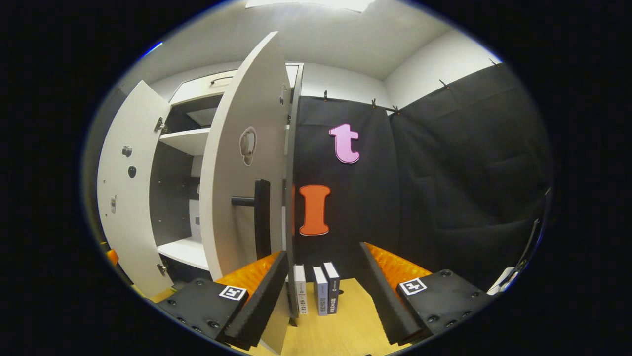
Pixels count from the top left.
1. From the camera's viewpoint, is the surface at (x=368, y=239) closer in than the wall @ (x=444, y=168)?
no
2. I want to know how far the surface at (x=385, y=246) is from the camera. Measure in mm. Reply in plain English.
846 mm.
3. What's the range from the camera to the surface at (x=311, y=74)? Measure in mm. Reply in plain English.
Roughly 1438 mm.
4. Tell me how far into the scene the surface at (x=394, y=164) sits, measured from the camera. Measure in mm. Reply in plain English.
The surface at (x=394, y=164) sits about 926 mm away.
